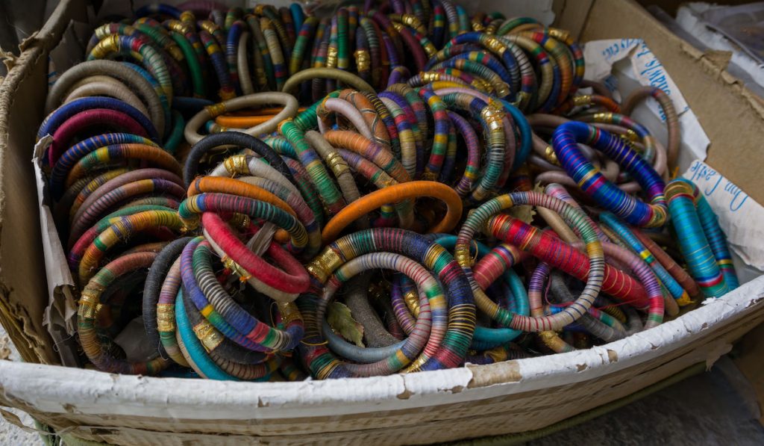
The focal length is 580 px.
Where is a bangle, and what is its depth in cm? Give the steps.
Position in the image: (411, 251)
Opposite edges: (312, 287), (474, 305)
Span in pixels = sqrt((474 - 312)^2 + (305 - 287)^2) = 163 px
True span: about 9.4 cm
Depth = focal length * true span / span in pixels = 580 * 9.4 / 163 = 33.4 cm
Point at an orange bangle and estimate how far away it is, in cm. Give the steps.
Position in the image: (397, 196)
Opposite edges: (327, 223), (458, 195)
Span in pixels = sqrt((458 - 327)^2 + (223 - 195)^2) = 134 px
True span: about 7.6 cm
Depth = focal length * true span / span in pixels = 580 * 7.6 / 134 = 32.9 cm
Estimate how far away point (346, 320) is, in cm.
34.7
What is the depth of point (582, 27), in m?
0.597
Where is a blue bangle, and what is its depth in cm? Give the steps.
Position in the image: (95, 104)
Opposite edges: (48, 115), (152, 122)
Span in pixels = sqrt((152 - 48)^2 + (122 - 115)^2) = 104 px
True span: about 6.7 cm
Depth = focal length * true span / span in pixels = 580 * 6.7 / 104 = 37.4 cm
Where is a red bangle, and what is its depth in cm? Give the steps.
Position in the image: (257, 263)
Opposite edges: (201, 223), (304, 291)
Span in pixels = sqrt((304 - 201)^2 + (291 - 223)^2) = 123 px
True span: about 6.2 cm
Depth = focal length * true span / span in pixels = 580 * 6.2 / 123 = 29.2 cm
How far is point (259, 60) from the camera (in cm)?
48.7
